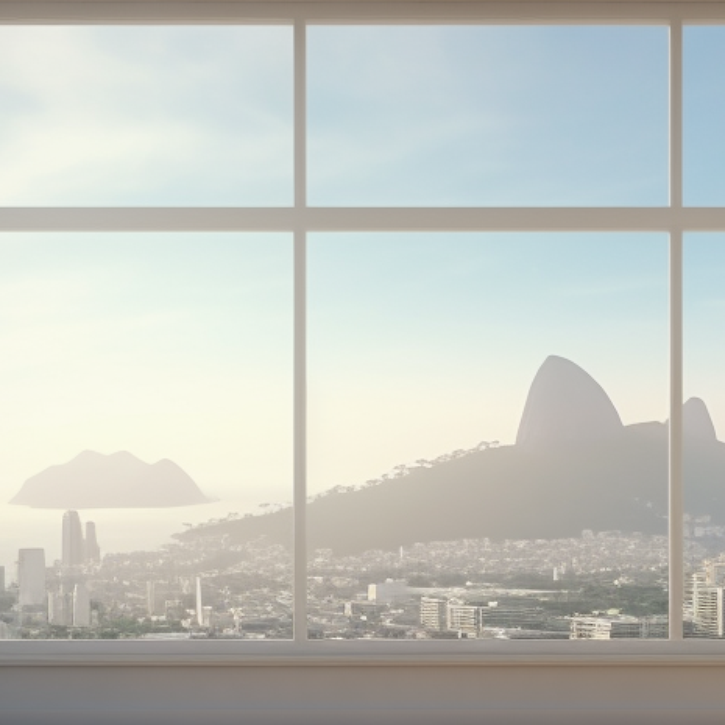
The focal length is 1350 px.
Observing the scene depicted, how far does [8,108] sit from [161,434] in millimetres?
1546

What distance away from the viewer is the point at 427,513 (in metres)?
5.82

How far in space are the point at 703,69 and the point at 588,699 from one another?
2.75m

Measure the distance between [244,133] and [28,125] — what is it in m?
0.93

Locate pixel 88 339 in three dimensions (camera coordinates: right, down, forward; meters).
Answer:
(-1.18, -0.09, 6.02)

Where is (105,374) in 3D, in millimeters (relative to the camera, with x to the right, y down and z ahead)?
(-1110, 65, 6015)

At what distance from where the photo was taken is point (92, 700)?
5.64 metres

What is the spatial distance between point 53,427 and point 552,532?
221 centimetres

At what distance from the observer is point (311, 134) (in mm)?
6001

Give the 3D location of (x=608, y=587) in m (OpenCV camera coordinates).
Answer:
(1.06, 0.97, 5.69)

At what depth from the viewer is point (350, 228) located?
19.5 feet

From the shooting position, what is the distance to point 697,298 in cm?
582

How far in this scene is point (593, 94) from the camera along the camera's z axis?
5949 millimetres

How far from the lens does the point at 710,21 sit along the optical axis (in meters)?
5.88

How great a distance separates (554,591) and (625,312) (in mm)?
1255

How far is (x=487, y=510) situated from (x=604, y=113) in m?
1.80

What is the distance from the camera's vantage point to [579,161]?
5933mm

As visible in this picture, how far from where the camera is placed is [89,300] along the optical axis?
605 cm
